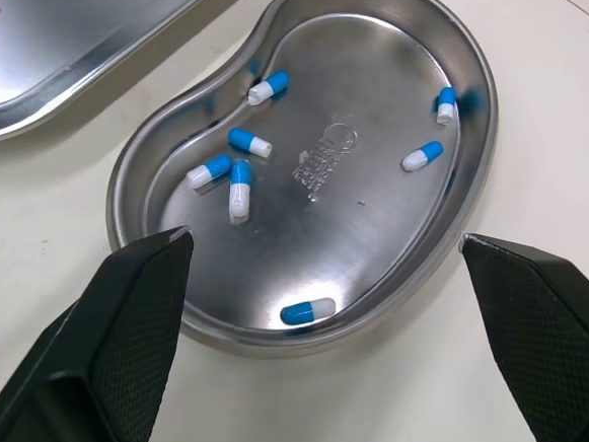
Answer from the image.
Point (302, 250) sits sixteen centimetres from the camera.
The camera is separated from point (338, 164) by eighteen centimetres.
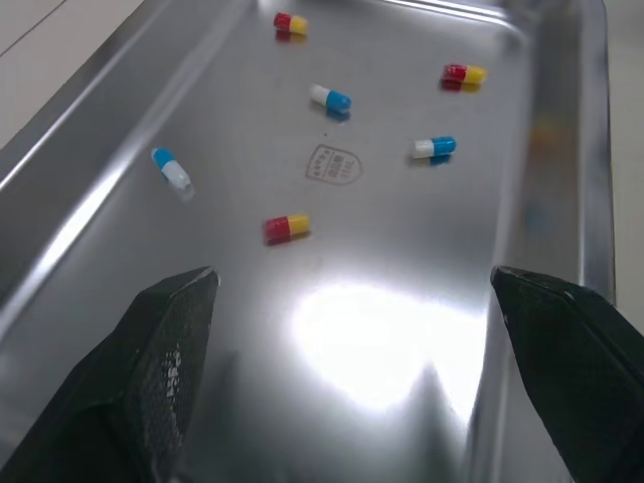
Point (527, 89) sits nineteen centimetres from the camera.
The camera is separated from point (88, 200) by sixteen centimetres.
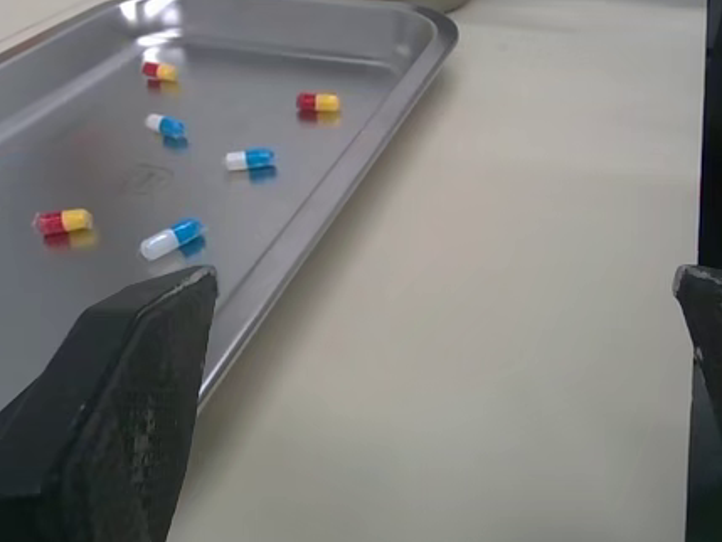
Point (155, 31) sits thirty-eight centimetres from the camera.
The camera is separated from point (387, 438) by seventeen centimetres.
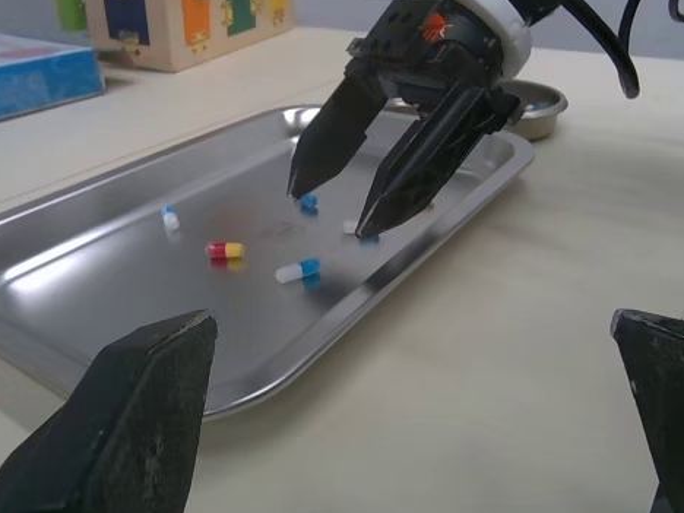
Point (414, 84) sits twenty-six centimetres from the camera.
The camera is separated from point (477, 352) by twenty-three centimetres.
